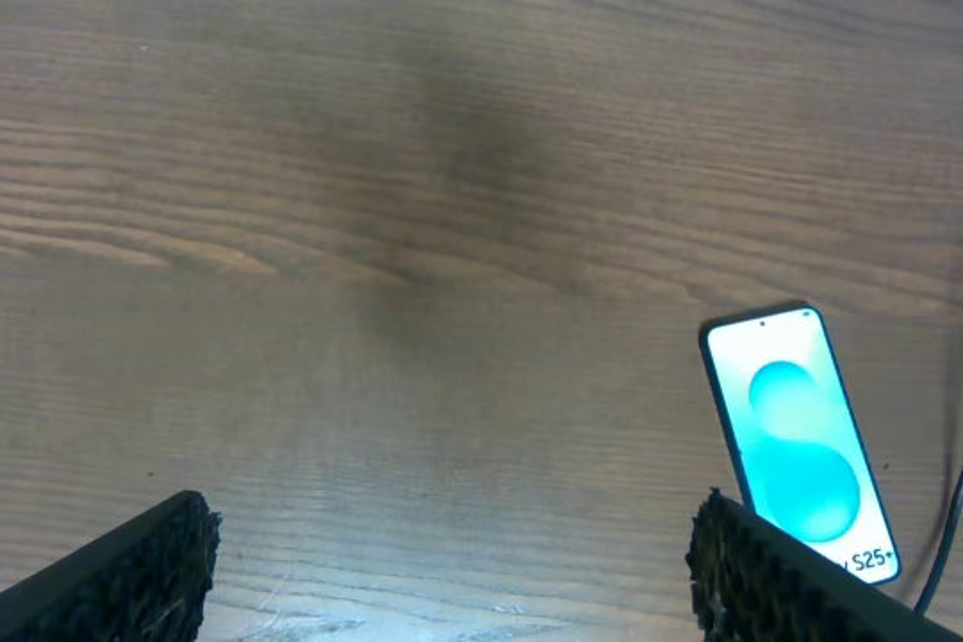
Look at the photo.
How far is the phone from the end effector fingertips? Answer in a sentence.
The gap between the jaw tips and the phone is about 29.9 cm.
